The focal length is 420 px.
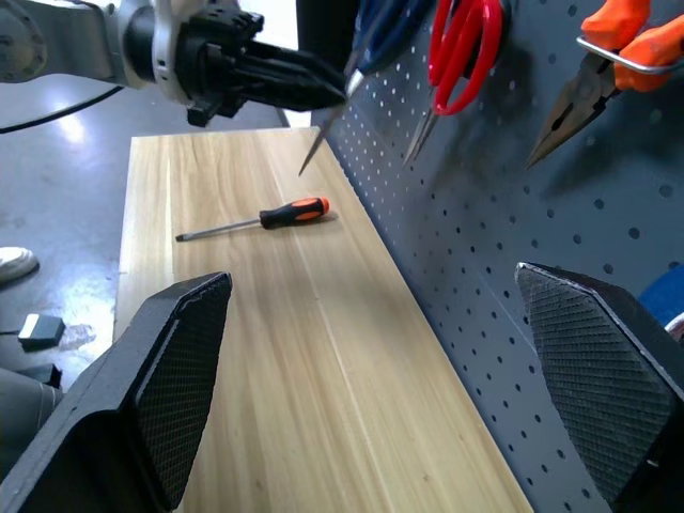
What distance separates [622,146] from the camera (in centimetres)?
20.7

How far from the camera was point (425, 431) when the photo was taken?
334 mm

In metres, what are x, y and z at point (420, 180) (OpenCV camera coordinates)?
(0.082, -0.074, 0.425)

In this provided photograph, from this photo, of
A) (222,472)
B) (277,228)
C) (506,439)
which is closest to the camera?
(222,472)

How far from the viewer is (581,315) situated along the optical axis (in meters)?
0.078

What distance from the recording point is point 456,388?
359 mm

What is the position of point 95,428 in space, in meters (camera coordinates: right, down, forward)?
(-0.033, 0.024, 0.056)

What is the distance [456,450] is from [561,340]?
11.00 inches

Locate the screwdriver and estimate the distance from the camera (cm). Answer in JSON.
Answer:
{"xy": [257, 219], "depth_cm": 49.9}

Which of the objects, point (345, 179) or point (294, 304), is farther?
point (345, 179)

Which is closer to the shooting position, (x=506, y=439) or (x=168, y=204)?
(x=506, y=439)

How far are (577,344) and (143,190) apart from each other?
1.803ft

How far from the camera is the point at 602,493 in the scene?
0.072 m

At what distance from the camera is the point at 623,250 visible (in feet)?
0.721

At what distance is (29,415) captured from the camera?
0.369 m

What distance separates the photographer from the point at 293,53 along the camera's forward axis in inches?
11.60

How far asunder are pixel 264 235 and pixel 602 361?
0.437 metres

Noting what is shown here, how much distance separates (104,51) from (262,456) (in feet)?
1.031

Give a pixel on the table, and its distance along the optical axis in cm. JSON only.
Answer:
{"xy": [320, 363], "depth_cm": 36.9}
